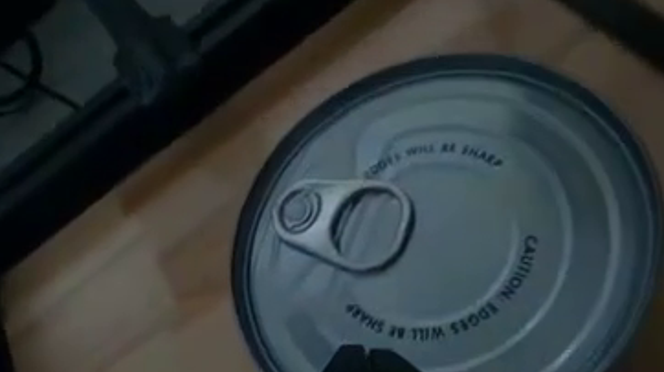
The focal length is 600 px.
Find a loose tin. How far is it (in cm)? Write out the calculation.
Pixel: (452, 235)
Edges: (245, 205), (658, 266)
Size in the image = sqrt((658 - 245)**2 + (266 - 205)**2) = 417 px
True size ~ 8.1 cm
Depth = focal length * true size / size in the image = 600 * 8.1 / 417 = 11.7 cm
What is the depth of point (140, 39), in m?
0.183
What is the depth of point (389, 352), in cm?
10.3
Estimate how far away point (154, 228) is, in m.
0.186
